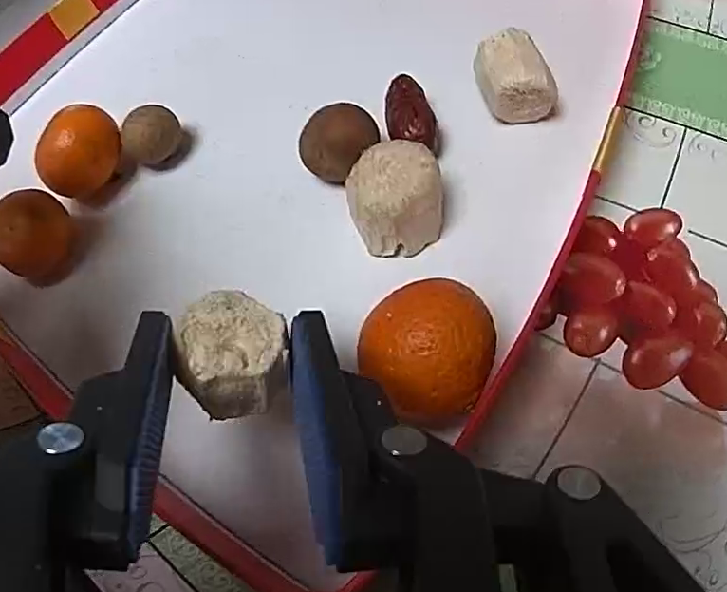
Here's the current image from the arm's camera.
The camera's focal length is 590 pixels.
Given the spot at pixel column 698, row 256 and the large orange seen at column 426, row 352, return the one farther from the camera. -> the spot at pixel column 698, row 256
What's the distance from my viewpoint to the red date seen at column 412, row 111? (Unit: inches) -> 6.8in
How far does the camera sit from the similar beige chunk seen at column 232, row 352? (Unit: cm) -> 11.2cm
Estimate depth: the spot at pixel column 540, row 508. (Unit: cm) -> 7.8cm
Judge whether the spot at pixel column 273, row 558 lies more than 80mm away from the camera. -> yes
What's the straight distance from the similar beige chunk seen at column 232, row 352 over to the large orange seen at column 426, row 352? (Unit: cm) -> 4.0cm
